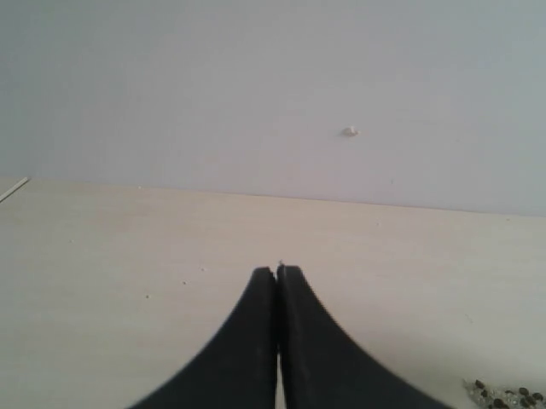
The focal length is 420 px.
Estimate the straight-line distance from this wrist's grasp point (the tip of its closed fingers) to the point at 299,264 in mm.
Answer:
420

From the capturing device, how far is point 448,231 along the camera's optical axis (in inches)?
25.67

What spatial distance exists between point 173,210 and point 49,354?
0.968 ft

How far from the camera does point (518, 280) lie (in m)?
0.538

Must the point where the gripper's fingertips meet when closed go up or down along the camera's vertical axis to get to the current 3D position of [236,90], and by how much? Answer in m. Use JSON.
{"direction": "up", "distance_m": 0.177}

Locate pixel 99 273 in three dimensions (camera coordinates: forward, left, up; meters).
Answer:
(0.488, 0.199, -0.101)

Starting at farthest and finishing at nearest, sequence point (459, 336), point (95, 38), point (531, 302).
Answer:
point (95, 38) > point (531, 302) > point (459, 336)

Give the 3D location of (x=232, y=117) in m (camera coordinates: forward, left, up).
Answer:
(0.662, 0.061, 0.108)

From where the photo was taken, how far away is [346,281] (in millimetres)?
506

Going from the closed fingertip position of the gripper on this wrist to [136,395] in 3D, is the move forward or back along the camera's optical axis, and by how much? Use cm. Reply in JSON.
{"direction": "forward", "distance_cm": 22.2}

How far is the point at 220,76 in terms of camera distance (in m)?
0.633

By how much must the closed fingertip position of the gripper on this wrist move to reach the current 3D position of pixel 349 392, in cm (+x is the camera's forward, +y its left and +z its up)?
(-5.8, -1.0, 0.2)

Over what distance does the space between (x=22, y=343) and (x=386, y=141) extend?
0.546 meters

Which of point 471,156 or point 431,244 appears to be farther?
point 471,156

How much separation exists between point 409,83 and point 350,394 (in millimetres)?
630

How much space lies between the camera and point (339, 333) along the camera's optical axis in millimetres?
81

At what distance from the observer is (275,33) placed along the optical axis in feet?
1.976

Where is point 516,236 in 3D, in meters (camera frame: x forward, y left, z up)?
(0.651, -0.376, -0.078)

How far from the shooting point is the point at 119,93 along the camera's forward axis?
2.128 feet

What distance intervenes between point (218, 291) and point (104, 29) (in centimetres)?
41.0

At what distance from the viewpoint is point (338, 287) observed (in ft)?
1.619

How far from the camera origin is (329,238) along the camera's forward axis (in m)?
0.602

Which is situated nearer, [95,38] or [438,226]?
[95,38]

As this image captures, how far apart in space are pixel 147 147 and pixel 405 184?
433mm

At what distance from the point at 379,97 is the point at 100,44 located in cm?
42.0

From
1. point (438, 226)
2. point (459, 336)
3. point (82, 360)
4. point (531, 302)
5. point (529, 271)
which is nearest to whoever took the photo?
point (82, 360)

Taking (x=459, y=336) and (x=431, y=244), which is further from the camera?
(x=431, y=244)
